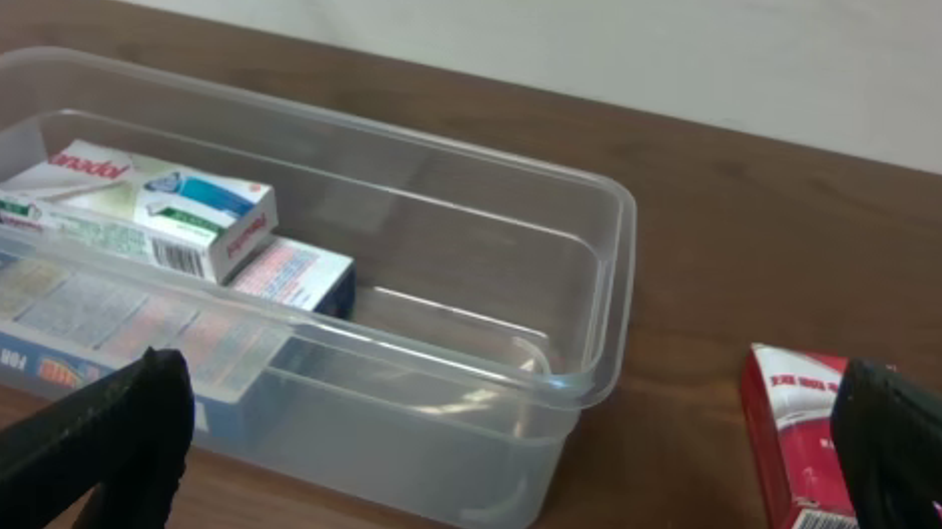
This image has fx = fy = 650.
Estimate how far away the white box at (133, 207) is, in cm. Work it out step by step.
Physical span ≈ 12.5 cm
Opposite edges: (12, 178), (265, 239)
Span in pixels = √((265 - 12)² + (239 - 178)²) = 260 px
Distance from the camera = focal length · physical span / span in pixels = 650 · 12.5 / 260 = 31.2 cm
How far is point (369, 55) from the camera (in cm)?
63.3
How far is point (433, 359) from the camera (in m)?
0.20
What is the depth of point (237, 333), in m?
0.21
